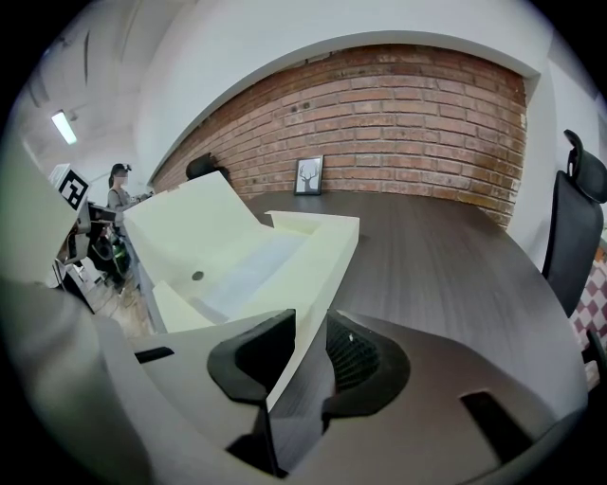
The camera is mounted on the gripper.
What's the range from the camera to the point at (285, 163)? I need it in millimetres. I'd say 748 mm.
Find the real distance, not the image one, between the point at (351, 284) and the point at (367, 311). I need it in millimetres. Roughly 48 mm.
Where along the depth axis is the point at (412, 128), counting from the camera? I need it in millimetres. It's about 410 mm away.
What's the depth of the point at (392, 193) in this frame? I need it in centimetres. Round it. It's roughly 58 cm from the lens.
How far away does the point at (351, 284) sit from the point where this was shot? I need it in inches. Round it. I'd say 8 in.
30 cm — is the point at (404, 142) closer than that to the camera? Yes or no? no
